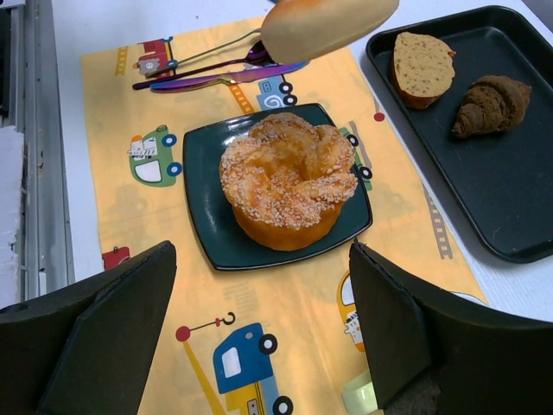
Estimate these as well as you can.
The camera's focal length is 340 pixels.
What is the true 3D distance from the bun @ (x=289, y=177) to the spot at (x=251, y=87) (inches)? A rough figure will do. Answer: About 8in.
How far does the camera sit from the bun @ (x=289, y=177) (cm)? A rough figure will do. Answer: About 31cm.
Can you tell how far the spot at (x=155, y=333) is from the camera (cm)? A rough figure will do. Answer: About 12cm.
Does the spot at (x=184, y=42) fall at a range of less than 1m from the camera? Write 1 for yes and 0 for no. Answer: 1
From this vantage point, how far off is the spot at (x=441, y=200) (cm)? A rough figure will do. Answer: About 38cm.
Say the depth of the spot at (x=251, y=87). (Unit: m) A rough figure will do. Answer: About 0.45m.
